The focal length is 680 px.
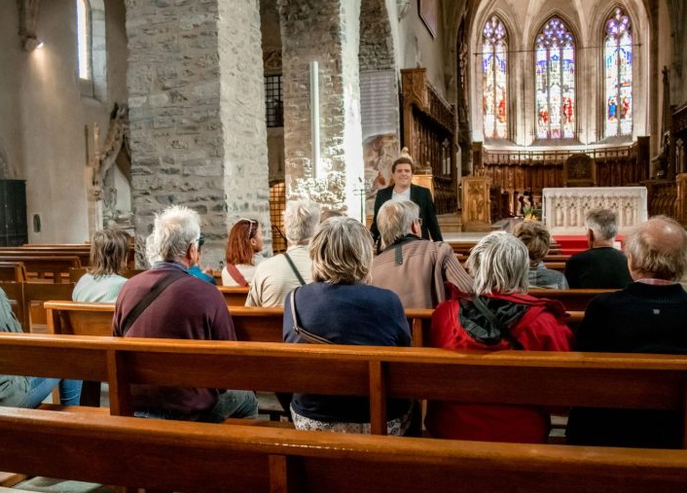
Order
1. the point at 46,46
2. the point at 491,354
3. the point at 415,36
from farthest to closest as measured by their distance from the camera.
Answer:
the point at 415,36 → the point at 46,46 → the point at 491,354

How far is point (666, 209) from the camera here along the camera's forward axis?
47.1ft

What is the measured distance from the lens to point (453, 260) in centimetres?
326

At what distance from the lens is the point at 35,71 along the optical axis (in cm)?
1356

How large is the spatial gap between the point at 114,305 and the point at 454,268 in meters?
1.61

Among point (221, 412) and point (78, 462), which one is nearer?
point (78, 462)

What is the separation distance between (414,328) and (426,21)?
53.7ft

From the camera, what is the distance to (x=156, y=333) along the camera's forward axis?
8.60 ft

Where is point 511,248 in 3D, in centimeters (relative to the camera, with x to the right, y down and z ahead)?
(57, 1, 230)

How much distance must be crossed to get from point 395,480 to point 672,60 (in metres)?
21.8

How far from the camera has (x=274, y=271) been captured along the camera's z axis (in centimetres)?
345

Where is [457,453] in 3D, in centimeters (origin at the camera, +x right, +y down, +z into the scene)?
(21, 39, 128)

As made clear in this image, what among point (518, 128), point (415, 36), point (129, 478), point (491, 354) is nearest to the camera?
point (129, 478)

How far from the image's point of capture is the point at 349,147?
1059 centimetres

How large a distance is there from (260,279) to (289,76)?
7.59m

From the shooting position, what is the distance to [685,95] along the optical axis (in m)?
19.6

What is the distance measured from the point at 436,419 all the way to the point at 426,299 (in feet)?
3.41

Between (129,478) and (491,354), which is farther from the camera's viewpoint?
(491,354)

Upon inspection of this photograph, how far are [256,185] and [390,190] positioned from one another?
8.00 ft

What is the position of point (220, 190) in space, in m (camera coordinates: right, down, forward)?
(-1.21, -0.55, 6.73)

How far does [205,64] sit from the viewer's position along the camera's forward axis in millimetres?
6716

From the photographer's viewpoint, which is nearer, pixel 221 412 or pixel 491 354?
pixel 491 354

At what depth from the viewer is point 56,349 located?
2.47 meters
